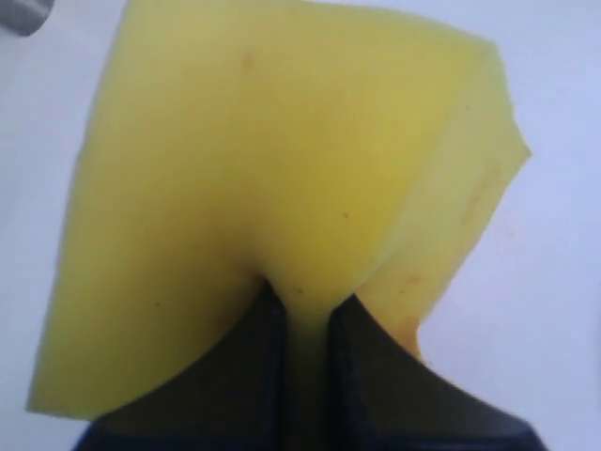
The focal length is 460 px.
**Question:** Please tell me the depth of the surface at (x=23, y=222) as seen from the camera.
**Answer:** 37.3 centimeters

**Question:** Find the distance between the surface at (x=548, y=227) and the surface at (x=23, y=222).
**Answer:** 37.0 centimeters

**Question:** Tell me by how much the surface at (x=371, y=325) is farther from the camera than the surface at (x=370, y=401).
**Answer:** 2.8 centimeters

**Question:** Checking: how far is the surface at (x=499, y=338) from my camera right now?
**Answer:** 20.7 centimeters

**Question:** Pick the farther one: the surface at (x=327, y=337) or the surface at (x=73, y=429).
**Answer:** the surface at (x=73, y=429)

